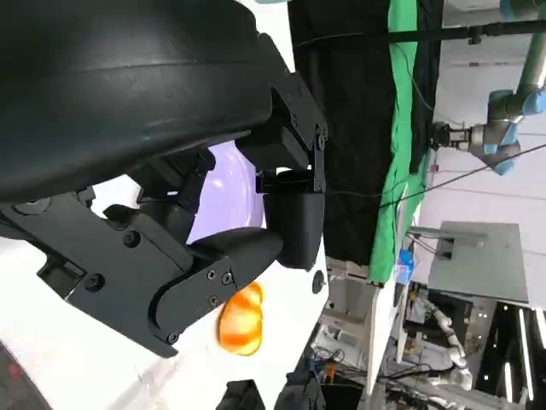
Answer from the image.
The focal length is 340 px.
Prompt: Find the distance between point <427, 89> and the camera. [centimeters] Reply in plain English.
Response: The distance from the camera to point <427, 89> is 109.0 centimeters.

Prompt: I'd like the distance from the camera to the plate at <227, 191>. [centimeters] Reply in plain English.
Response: Seen from the camera, the plate at <227, 191> lies at a depth of 43.0 centimeters.

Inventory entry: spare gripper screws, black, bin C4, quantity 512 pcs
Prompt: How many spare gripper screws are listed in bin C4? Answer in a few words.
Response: 512 pcs

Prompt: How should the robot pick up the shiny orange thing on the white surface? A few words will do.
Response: Grip its sides gently

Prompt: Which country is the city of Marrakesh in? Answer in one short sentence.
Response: Marrakesh is in Morocco.

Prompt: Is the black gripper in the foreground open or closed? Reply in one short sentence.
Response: The gripper is open.

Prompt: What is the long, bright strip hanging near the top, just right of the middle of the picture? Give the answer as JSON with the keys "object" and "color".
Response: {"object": "strip of fabric", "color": "green"}

